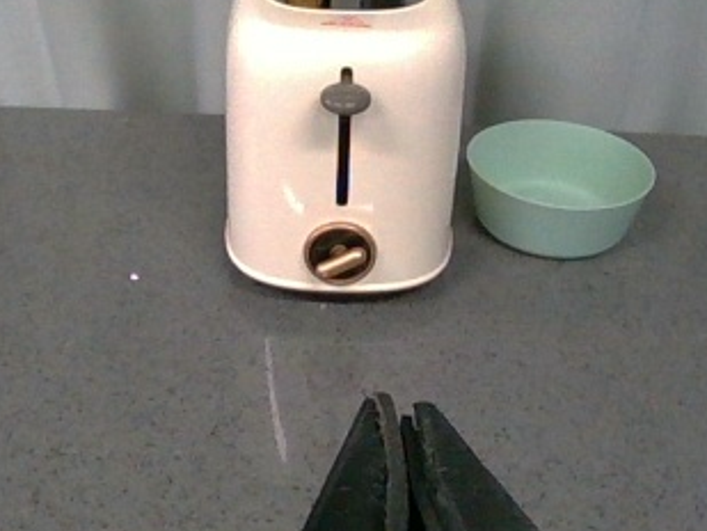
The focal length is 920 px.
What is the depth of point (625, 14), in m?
0.68
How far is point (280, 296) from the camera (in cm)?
53.9
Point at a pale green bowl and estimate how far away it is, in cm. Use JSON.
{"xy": [563, 186], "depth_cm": 64.9}
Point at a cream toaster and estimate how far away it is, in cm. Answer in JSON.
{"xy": [344, 90], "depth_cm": 43.4}
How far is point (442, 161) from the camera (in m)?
0.49
